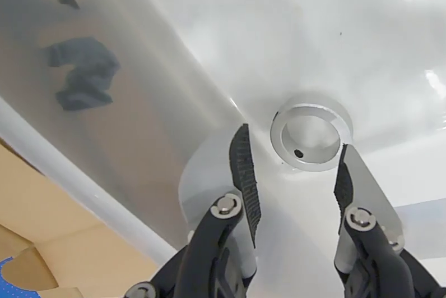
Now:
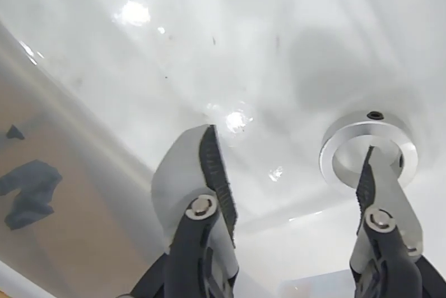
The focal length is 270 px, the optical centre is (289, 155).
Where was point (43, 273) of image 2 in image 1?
[100, 169]
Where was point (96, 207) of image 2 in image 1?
[156, 109]
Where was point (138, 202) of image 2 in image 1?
[198, 115]
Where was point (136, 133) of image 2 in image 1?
[205, 31]
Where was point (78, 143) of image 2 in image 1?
[138, 34]
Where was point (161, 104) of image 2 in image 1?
out of view
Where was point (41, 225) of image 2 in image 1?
[98, 113]
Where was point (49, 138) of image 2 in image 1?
[106, 19]
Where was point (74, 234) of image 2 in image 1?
[135, 132]
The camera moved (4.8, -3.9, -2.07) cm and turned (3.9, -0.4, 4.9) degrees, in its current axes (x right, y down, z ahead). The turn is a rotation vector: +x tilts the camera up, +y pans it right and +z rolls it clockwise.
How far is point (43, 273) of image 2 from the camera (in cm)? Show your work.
In image 1: (100, 169)
Lens distortion: too large to triangulate
Depth by eye ≈ 12.4 cm
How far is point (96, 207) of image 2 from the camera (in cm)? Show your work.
In image 1: (156, 109)
Lens distortion: too large to triangulate
Depth by eye ≈ 15.5 cm
